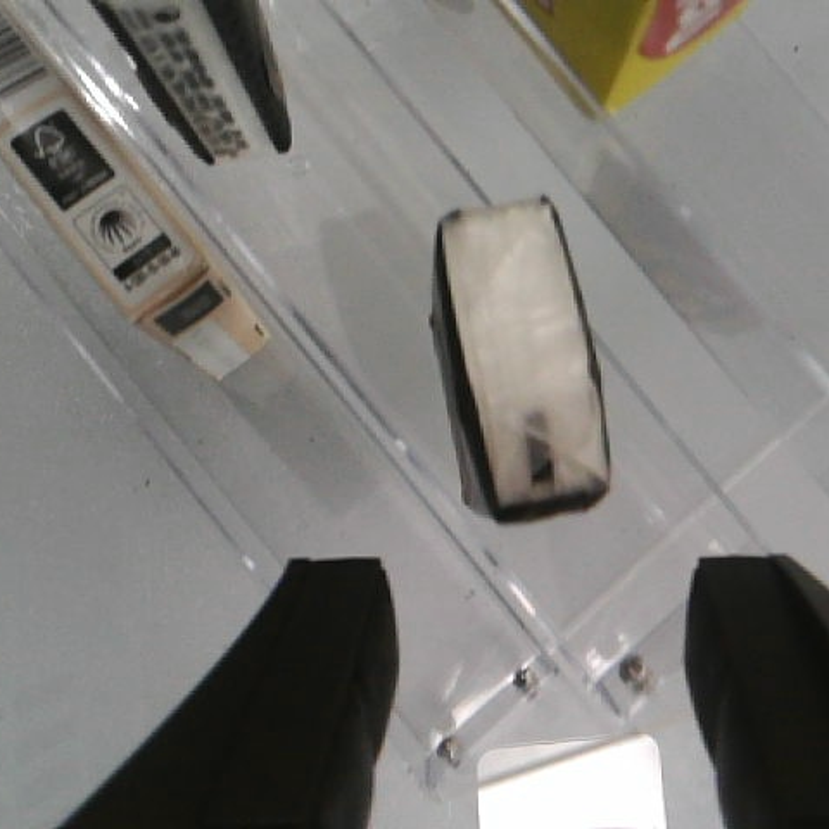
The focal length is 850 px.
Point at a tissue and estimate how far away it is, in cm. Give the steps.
Pixel: (518, 363)
Endpoints: (490, 208), (546, 517)
Size in pixels = √((546 − 490)² + (517 − 208)²) = 314 px
True size ≈ 5.7 cm
Depth = focal length × true size / size in pixels = 850 × 5.7 / 314 = 15.4 cm
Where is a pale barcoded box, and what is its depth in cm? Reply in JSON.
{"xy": [121, 215], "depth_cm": 20.8}
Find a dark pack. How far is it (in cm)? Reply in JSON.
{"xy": [208, 71], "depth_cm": 18.2}
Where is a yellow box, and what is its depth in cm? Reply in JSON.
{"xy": [639, 42], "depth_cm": 14.6}
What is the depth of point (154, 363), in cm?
28.7
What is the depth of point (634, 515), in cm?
30.3
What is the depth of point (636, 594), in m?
0.30
